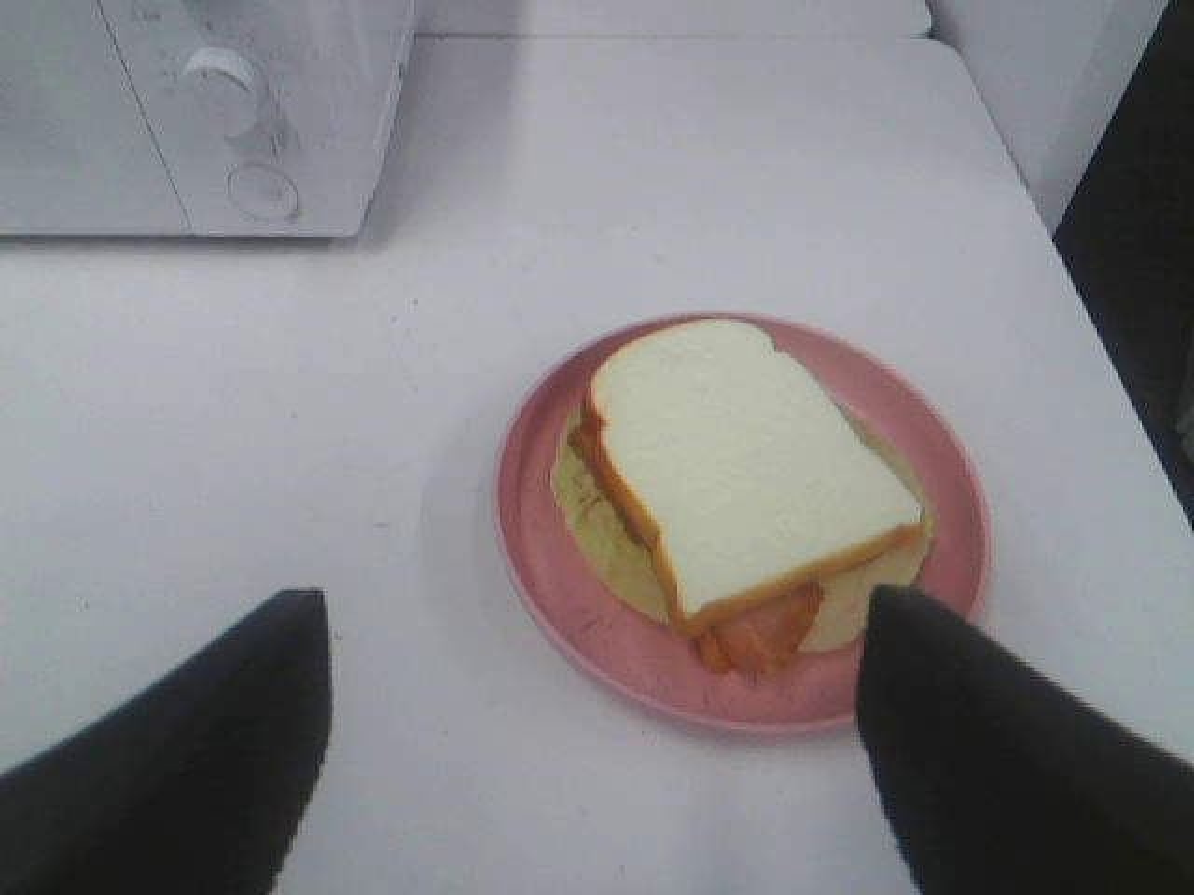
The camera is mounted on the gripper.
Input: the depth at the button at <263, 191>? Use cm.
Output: 49.6 centimeters.
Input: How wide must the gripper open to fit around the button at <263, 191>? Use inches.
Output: 1.4 inches.
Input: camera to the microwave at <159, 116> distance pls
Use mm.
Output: 462 millimeters.
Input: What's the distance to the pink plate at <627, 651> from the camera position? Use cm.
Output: 37.4 centimeters.
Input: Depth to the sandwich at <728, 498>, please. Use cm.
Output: 36.5 centimeters.
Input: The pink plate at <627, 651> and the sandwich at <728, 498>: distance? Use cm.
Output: 7.4 centimeters.
